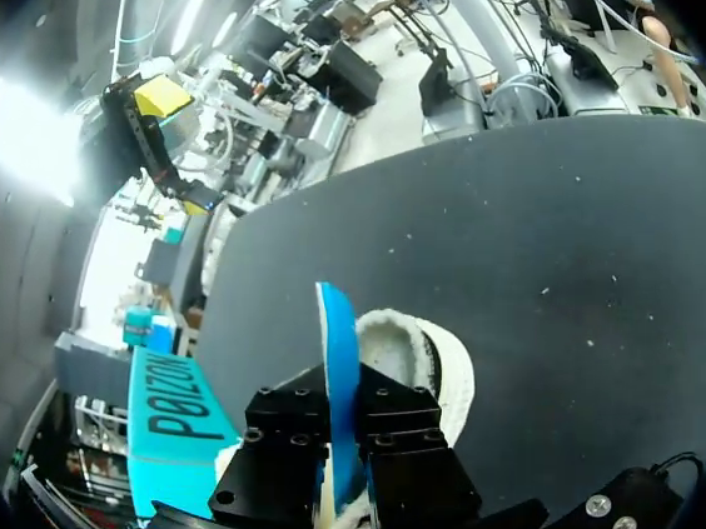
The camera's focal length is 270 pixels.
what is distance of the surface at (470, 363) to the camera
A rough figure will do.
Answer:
0.13 meters.
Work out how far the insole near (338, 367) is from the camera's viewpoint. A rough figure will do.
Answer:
0.09 meters.
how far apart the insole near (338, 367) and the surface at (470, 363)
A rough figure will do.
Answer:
0.09 meters.
